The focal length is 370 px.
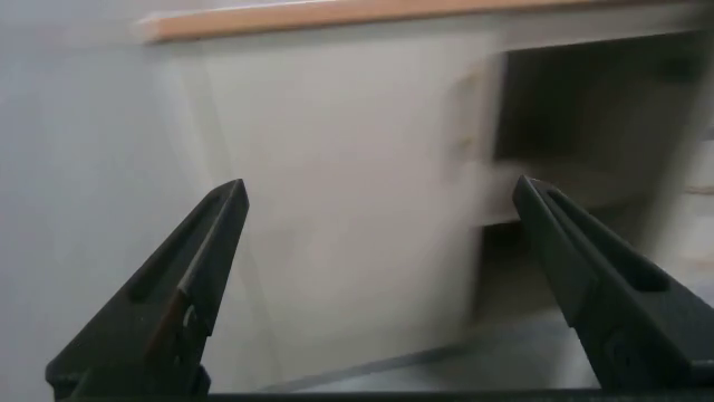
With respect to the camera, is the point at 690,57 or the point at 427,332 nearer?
the point at 690,57

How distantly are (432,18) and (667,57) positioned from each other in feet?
1.276

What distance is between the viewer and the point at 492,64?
18.44 inches

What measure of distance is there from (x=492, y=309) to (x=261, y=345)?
19.08 inches

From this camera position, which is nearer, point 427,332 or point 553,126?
point 553,126

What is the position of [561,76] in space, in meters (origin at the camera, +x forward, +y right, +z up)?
(0.504, 0.287, 0.178)

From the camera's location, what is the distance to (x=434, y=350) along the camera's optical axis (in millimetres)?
848

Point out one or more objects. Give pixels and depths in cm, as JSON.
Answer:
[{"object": "closed cabinet door", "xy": [347, 201], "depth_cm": 51.9}]

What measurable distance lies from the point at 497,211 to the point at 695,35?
0.376 metres

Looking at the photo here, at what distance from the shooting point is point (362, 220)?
21.42 inches

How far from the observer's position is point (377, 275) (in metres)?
0.621

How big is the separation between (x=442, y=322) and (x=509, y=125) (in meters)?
0.430

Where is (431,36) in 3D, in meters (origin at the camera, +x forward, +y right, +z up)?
(0.432, 0.089, 0.200)

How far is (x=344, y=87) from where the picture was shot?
0.437 m

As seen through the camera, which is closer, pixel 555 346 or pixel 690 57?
pixel 690 57

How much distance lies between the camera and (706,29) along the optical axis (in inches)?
20.68

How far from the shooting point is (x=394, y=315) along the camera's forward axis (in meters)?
0.701

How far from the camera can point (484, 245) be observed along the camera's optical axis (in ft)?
2.143
